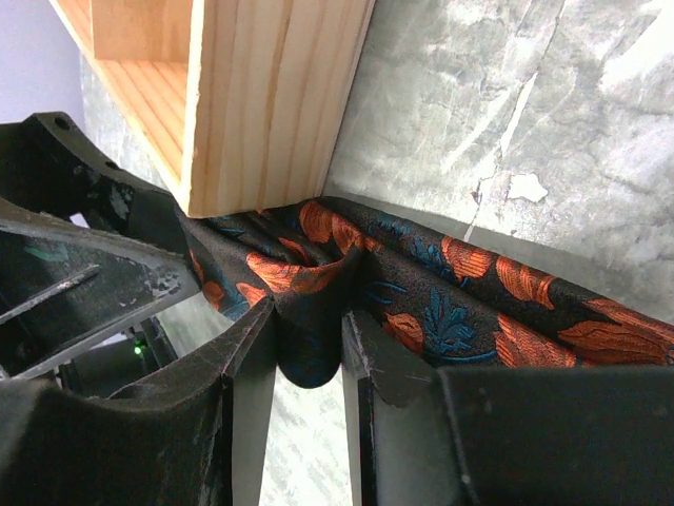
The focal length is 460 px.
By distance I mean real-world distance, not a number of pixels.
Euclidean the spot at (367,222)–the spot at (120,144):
33.2 centimeters
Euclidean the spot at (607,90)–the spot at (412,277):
6.0 centimeters
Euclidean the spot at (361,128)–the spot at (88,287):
11.5 centimeters
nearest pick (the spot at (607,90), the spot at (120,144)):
The spot at (607,90)
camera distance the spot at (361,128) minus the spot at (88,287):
-2.7 centimeters
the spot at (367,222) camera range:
13.8 centimeters
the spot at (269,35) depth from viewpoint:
11.2 centimeters
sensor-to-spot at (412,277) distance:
12.1 centimeters
